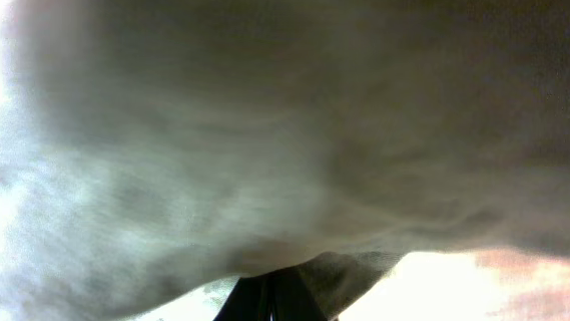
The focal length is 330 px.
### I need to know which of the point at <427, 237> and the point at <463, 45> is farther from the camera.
point at <427, 237>

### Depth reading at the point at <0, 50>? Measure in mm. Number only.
92

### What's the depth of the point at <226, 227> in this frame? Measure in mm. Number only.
104

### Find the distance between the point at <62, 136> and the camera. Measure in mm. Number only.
101

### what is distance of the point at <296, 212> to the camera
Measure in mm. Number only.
100

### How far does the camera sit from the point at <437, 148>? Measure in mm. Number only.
91

